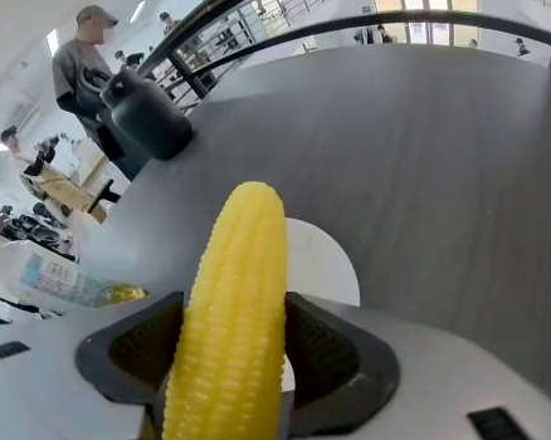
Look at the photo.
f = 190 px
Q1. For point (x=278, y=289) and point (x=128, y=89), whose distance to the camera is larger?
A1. Point (x=128, y=89).

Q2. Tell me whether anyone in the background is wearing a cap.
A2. Yes, a person standing at the upper left is wearing a cap.

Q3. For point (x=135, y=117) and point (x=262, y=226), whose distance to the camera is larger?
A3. Point (x=135, y=117).

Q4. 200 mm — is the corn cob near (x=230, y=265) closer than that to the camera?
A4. Yes.

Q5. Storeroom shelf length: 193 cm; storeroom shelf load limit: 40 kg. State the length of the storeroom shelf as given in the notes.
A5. 193 cm

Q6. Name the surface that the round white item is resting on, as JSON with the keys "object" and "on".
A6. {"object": "round white item", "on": "dark grey tabletop"}

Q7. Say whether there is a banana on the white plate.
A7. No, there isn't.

